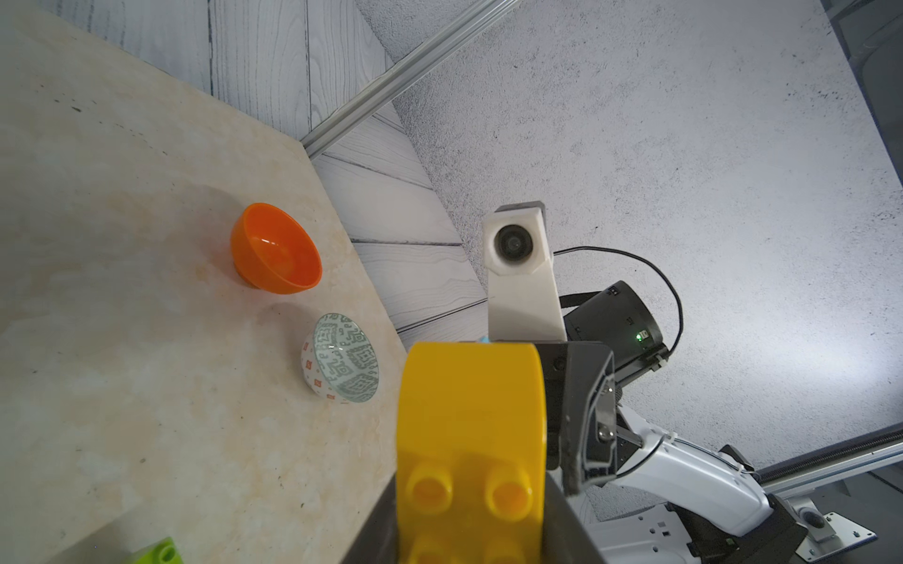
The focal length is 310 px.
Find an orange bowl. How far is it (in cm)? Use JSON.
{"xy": [276, 248], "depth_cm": 41.4}
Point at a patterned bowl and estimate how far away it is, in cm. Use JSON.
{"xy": [342, 359], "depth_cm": 44.7}
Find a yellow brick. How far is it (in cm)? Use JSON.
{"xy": [468, 439], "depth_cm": 6.9}
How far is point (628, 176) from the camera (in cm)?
59.9
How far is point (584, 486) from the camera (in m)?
0.12
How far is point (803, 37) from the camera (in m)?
0.51
